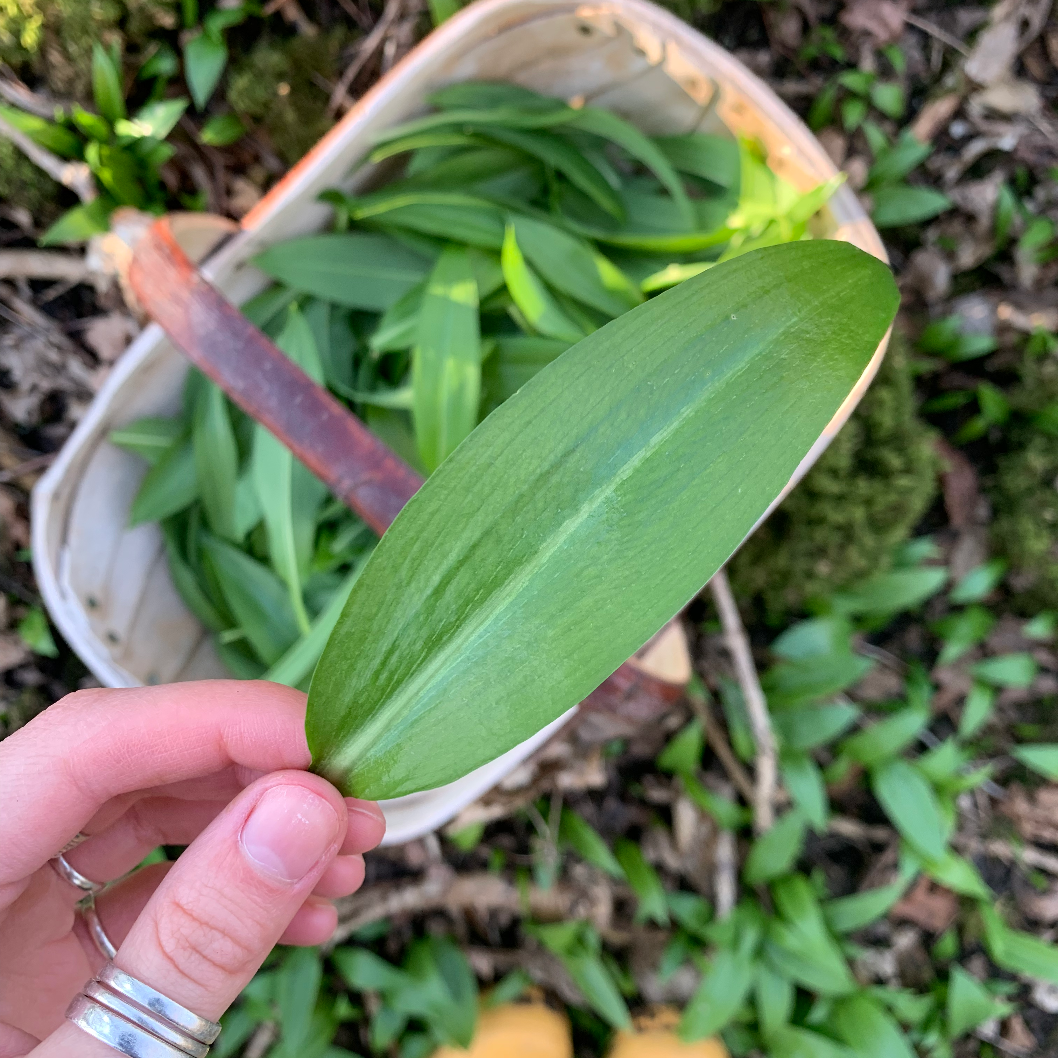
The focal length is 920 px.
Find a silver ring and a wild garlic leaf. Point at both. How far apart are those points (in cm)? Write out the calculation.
Silver ring: at (158, 1004), depth ≈ 17.0 cm
Wild garlic leaf: at (586, 512), depth ≈ 16.3 cm
Difference in the image plane ≈ 12.0 cm
Depth difference = 17.0 - 16.3 = 0.7 cm
Distance = sqrt(difference in the image plane^2 + depth difference^2) = sqrt(12.0^2 + 0.7^2) = 12.0 cm
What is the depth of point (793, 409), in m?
0.16
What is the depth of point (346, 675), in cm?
17.0
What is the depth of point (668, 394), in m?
0.16
